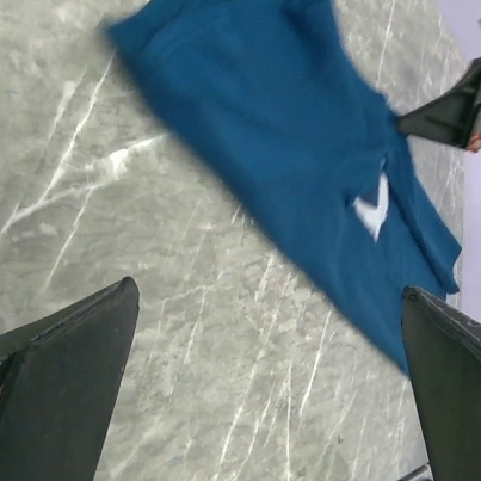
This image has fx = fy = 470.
I need the approach-axis distance from the fingertips to the blue cloth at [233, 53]. Measure in inches.
Roughly 8.8 inches
You're trying to reach the blue cloth. Move left or right?
Left
